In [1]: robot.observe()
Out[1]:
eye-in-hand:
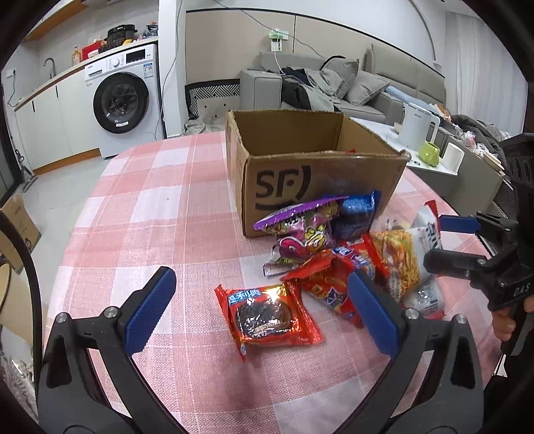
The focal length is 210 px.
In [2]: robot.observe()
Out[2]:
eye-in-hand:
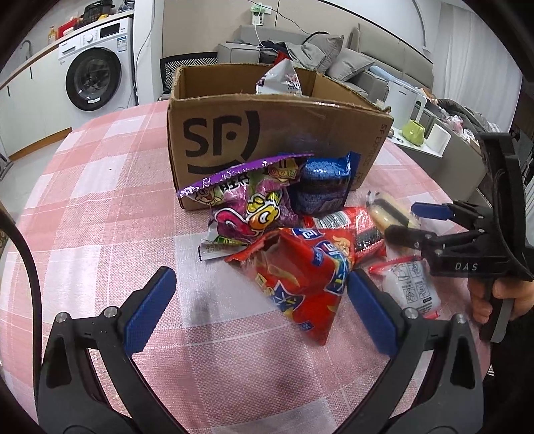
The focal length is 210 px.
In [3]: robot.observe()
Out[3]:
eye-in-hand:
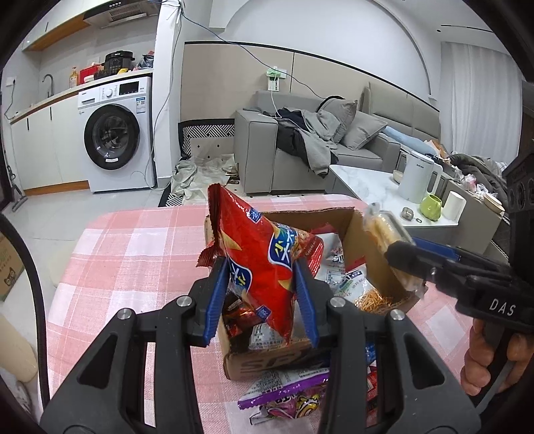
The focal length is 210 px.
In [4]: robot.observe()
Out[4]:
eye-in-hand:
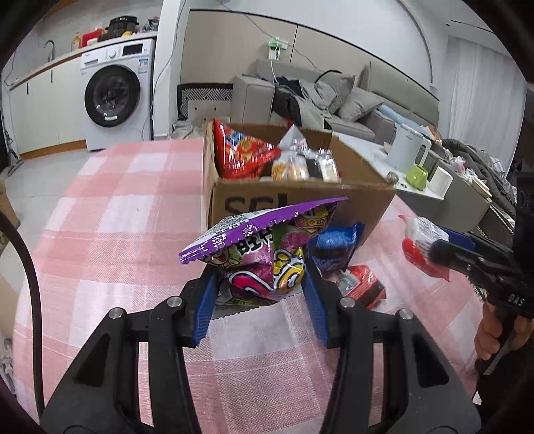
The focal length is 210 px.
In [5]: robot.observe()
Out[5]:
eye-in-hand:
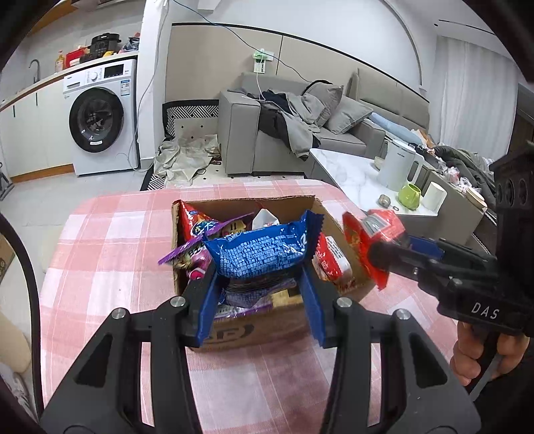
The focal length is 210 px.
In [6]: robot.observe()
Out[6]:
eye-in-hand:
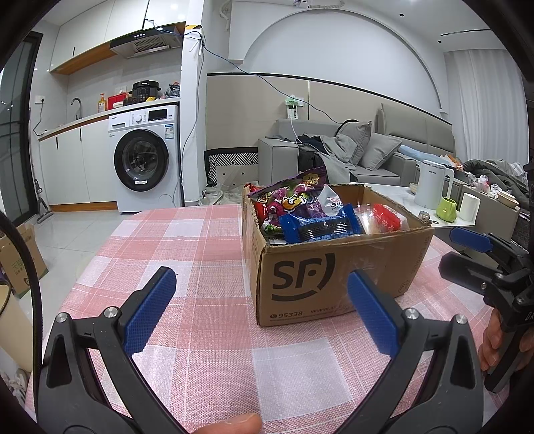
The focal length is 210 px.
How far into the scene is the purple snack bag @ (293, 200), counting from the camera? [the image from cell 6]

Approx. 27.0 cm

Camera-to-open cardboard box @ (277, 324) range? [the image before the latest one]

Approx. 23.1 cm

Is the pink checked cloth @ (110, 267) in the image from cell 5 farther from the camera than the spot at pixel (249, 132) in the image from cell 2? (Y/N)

Y

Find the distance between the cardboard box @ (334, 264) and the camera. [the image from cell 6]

Approx. 21.6 cm

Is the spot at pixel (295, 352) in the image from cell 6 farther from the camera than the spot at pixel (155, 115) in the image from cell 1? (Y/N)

N

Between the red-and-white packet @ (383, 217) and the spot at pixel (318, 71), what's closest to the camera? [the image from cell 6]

The red-and-white packet @ (383, 217)

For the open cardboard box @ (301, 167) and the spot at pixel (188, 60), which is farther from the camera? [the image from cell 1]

The spot at pixel (188, 60)

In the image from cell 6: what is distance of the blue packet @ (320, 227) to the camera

Approx. 23.4 cm

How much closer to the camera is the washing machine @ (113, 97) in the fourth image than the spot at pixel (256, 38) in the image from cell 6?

76.2 cm

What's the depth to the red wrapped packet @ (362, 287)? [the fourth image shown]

Approx. 24.3 cm

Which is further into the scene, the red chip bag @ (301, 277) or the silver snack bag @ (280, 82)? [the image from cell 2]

The silver snack bag

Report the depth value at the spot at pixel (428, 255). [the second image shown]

Approx. 17.4 cm

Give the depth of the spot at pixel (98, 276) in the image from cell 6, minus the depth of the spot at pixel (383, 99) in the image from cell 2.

-165.3 cm

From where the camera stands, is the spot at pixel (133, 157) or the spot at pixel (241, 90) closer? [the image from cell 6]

The spot at pixel (133, 157)

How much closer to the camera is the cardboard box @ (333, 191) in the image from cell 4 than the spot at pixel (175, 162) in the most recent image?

180.3 cm

